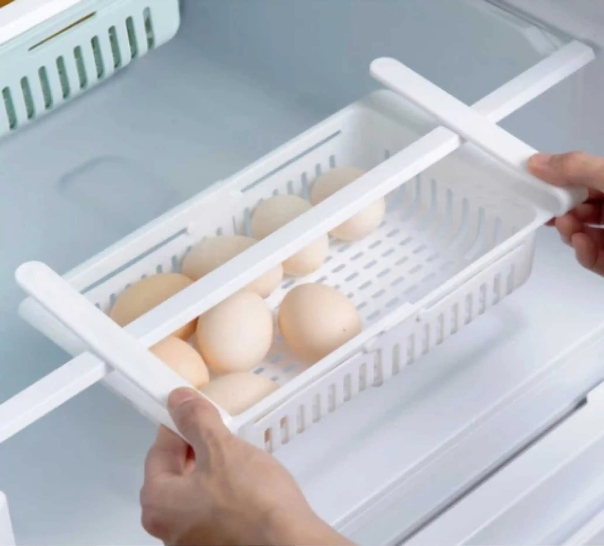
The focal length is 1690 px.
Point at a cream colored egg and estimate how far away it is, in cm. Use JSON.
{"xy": [222, 255], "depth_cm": 101.4}
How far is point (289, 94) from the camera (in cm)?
120.7
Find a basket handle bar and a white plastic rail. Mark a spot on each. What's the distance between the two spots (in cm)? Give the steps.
Basket handle bar: pixel (477, 133), depth ≈ 99.2 cm
White plastic rail: pixel (104, 336), depth ≈ 88.5 cm
Difference in the image plane ≈ 23.7 cm
Depth difference = 99.2 - 88.5 = 10.7 cm
Total distance = √(difference in the image plane² + depth difference²) = √(23.7² + 10.7²) = 26.0 cm
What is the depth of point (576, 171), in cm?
95.8
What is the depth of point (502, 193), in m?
1.021
